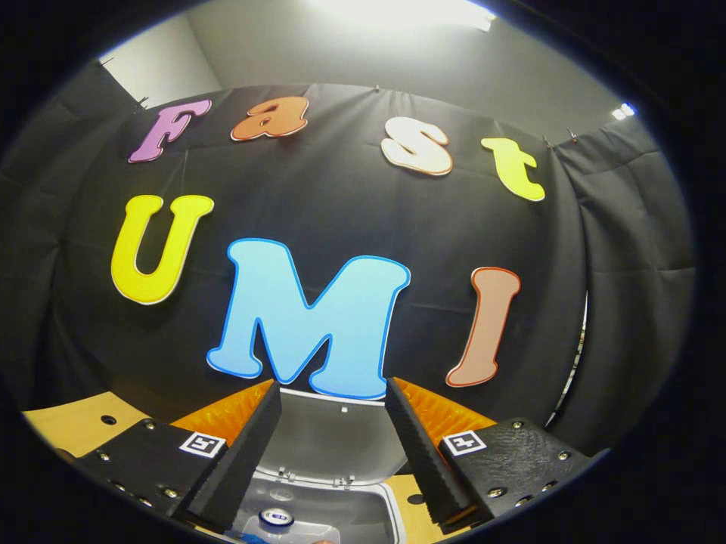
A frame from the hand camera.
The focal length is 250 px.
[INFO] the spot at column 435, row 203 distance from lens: 18.7 inches
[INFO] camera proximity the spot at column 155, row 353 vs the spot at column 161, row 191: the spot at column 155, row 353
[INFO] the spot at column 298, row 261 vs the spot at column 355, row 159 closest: the spot at column 298, row 261
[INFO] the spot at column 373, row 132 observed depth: 20.2 inches
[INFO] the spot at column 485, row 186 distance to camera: 20.0 inches
